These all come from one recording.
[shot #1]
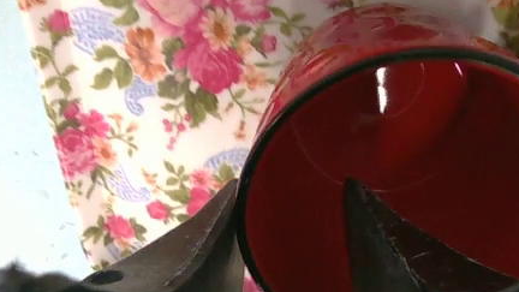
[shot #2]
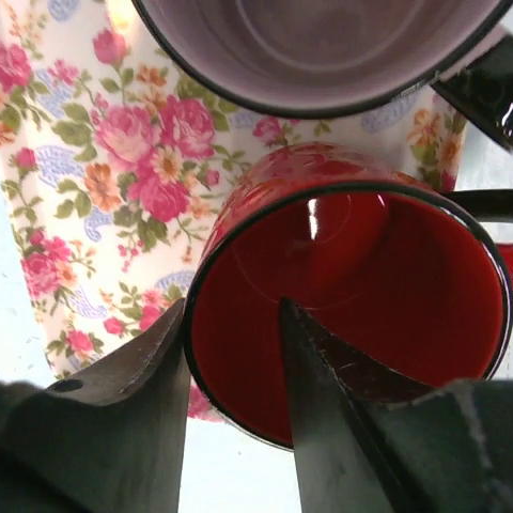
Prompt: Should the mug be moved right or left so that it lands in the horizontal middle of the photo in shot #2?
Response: Left.

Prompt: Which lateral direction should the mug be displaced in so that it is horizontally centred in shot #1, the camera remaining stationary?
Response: Left.

